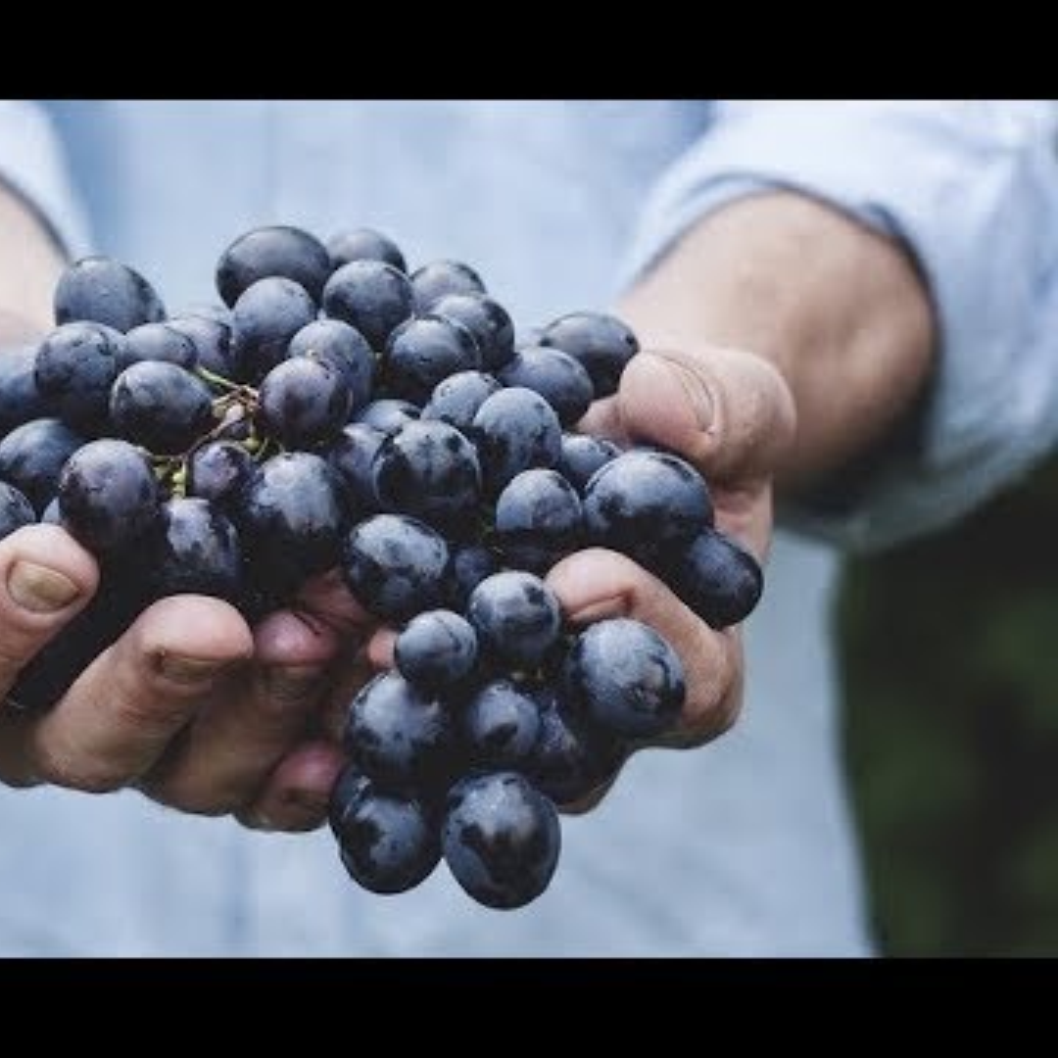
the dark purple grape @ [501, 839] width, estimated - 0.9 inches
